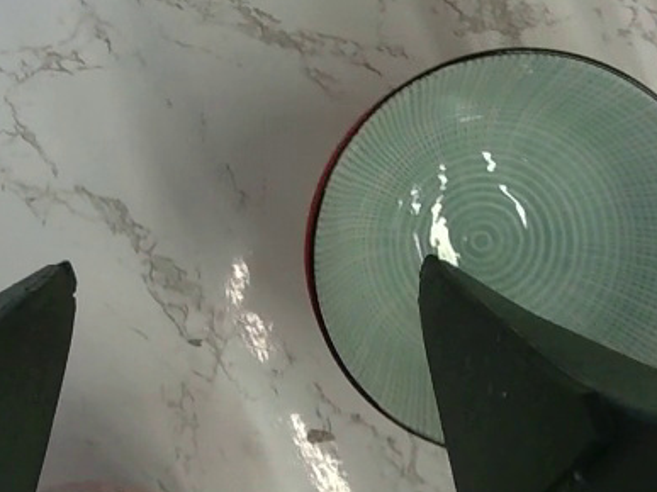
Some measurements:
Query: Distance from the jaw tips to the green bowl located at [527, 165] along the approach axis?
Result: 5.9 centimeters.
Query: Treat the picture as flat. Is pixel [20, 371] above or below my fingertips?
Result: Below.
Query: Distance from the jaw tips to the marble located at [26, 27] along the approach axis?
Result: 13.9 centimeters.
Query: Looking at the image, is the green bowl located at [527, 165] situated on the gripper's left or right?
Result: Right.
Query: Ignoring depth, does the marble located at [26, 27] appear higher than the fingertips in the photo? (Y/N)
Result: Y.
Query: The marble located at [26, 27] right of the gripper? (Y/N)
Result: N.
